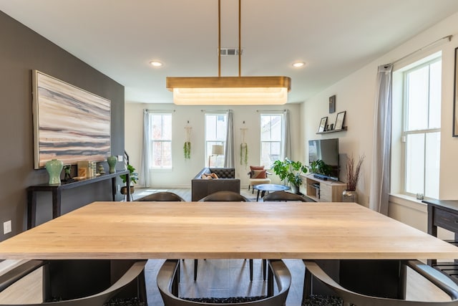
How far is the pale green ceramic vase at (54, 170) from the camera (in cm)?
268.0
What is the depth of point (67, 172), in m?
3.164
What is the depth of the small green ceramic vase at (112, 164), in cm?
411.3
